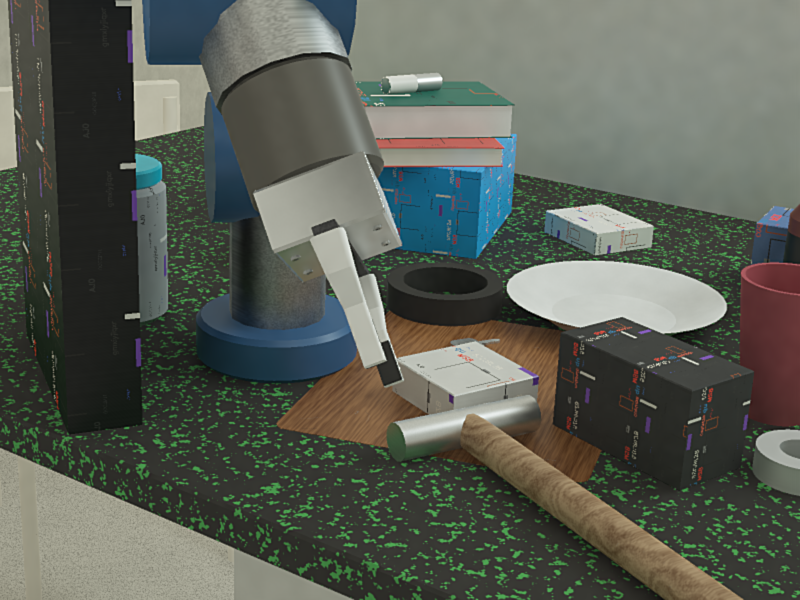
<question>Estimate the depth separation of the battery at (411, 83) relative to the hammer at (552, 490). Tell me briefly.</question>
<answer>Roughly 0.547 m.</answer>
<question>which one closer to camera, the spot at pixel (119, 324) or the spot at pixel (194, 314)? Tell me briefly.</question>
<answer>The spot at pixel (119, 324) is closer to the camera.</answer>
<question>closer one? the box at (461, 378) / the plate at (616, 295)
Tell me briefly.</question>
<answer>It looks like the box is nearer.</answer>
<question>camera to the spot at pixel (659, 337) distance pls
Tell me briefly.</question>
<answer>Around 0.935 m.</answer>
